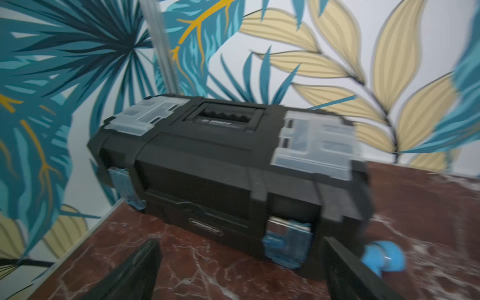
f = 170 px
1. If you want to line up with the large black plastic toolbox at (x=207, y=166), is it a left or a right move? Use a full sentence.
The large black plastic toolbox at (x=207, y=166) lies to the gripper's left.
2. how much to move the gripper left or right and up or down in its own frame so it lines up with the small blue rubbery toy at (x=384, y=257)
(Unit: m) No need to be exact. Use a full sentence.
The sideways and vertical offset from the gripper's axis to the small blue rubbery toy at (x=384, y=257) is 0.21 m to the right and 0.15 m down.
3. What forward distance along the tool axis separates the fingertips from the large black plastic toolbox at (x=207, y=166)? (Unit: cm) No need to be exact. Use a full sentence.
The along-axis distance from the fingertips to the large black plastic toolbox at (x=207, y=166) works out to 11 cm.
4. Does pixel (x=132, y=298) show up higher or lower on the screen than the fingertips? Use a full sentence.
In the photo, pixel (x=132, y=298) appears lower than the fingertips.
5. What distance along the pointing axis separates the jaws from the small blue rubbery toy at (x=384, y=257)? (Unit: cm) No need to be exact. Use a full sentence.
The small blue rubbery toy at (x=384, y=257) lies ahead of the gripper tips, along the gripper axis, by 9 cm.
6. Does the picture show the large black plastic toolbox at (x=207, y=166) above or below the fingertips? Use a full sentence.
The large black plastic toolbox at (x=207, y=166) appears above the fingertips in the picture.
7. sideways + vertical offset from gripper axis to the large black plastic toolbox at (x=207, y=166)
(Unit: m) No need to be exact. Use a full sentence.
To center the large black plastic toolbox at (x=207, y=166) on the tool axis, the gripper moves 0.04 m to the left and 0.02 m down.
